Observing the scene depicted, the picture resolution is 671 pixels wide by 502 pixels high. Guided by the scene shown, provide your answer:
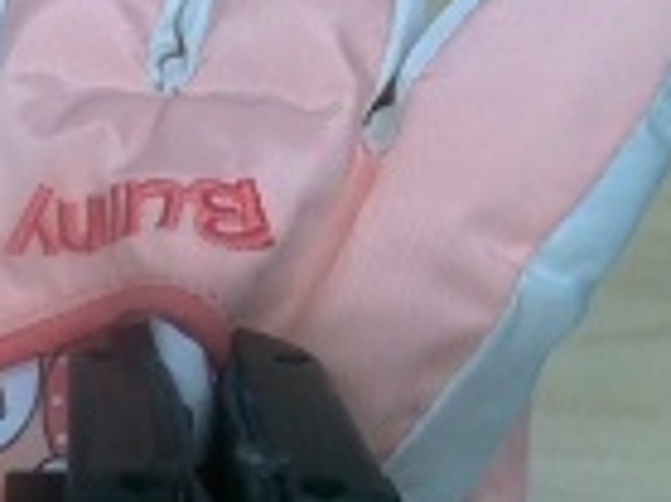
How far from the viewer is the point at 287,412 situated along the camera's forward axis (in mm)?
90

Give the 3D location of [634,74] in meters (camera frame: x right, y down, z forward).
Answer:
(0.032, -0.019, 0.132)

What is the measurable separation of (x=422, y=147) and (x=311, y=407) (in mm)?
50

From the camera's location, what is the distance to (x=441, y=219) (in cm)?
12.7

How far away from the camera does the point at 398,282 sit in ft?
0.411

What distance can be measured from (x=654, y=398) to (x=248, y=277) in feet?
0.577

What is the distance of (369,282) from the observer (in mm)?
126

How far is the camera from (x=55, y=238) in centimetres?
12.4

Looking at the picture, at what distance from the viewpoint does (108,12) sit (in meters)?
0.149

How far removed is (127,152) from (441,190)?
0.123 feet

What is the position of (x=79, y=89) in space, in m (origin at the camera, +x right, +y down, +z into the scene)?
(-0.034, -0.022, 0.141)

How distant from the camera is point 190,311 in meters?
0.115

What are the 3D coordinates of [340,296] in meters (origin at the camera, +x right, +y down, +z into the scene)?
(0.000, 0.005, 0.126)

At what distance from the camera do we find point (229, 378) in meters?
0.101

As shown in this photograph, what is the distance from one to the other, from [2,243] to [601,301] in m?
0.192

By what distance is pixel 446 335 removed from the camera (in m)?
0.124
